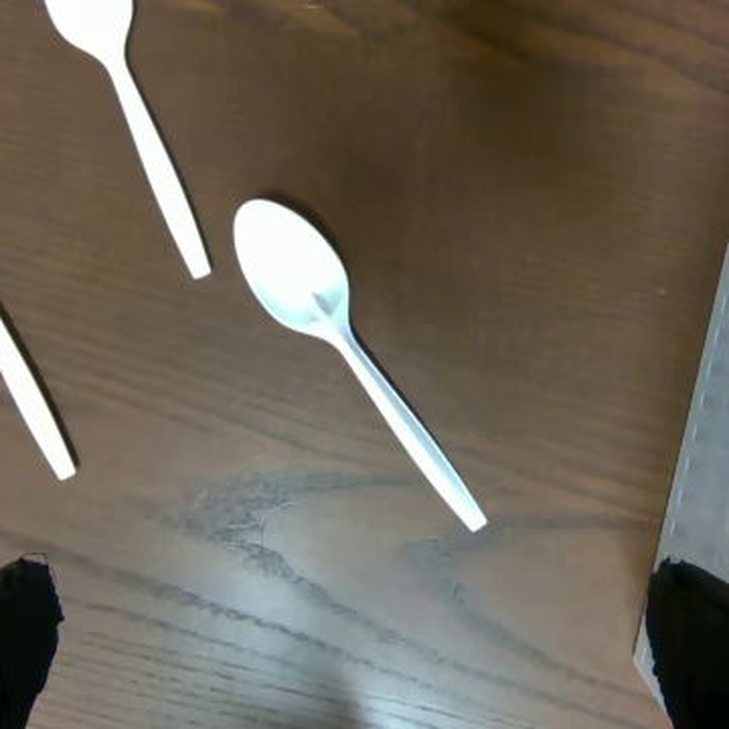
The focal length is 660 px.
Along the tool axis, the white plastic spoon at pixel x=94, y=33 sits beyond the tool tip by 24.9 centimeters.
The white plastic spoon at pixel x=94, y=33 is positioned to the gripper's left.
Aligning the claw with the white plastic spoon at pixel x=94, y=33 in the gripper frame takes 11.0 centimeters left and 7.7 centimeters up.
